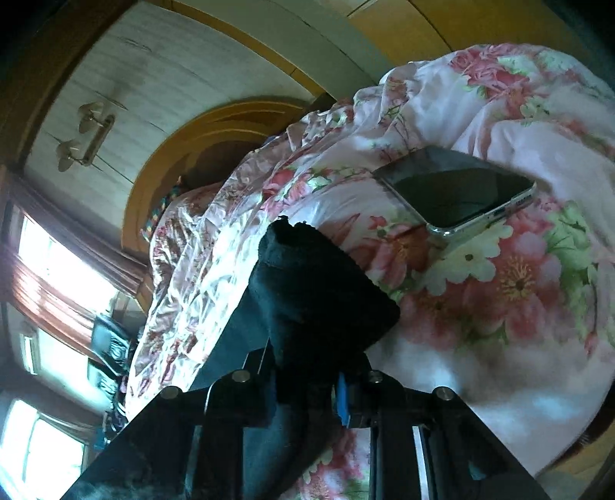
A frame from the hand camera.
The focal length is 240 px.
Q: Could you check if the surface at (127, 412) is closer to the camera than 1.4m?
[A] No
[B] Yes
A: [B] Yes
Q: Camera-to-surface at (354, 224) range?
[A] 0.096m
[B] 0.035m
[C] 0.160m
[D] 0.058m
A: [C] 0.160m
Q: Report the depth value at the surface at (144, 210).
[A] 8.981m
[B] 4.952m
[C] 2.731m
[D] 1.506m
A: [D] 1.506m
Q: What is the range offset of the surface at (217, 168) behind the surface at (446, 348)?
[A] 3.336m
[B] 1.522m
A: [B] 1.522m
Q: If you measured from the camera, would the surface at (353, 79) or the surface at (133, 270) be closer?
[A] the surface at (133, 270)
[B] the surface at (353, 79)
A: [B] the surface at (353, 79)
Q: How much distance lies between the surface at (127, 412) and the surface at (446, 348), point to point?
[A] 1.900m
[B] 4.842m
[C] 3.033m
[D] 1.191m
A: [D] 1.191m
